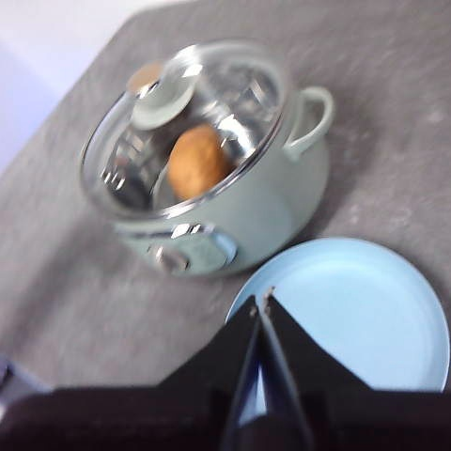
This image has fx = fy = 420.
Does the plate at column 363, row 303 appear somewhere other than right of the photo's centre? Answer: no
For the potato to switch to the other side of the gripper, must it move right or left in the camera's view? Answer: right
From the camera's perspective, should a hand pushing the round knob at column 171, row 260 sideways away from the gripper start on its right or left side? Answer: right
